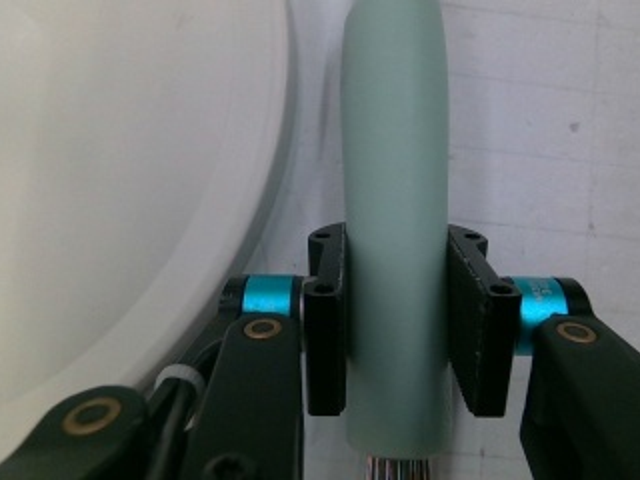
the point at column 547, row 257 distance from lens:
10.9 centimetres
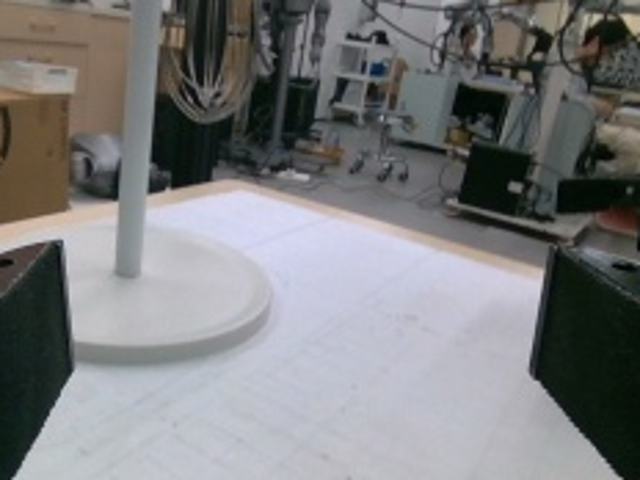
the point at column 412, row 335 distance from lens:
43.4 centimetres
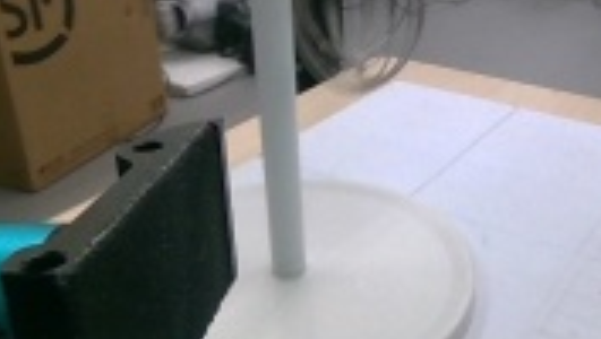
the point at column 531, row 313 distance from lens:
39.2 centimetres
